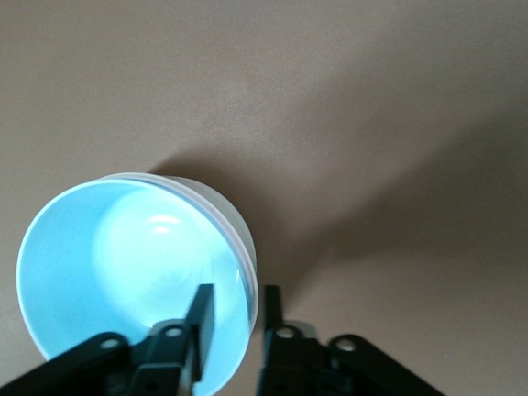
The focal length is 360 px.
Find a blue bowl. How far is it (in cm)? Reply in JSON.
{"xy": [117, 254], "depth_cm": 21.4}
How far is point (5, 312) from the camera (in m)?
0.265
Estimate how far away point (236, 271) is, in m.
0.201
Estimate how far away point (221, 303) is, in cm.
20.5
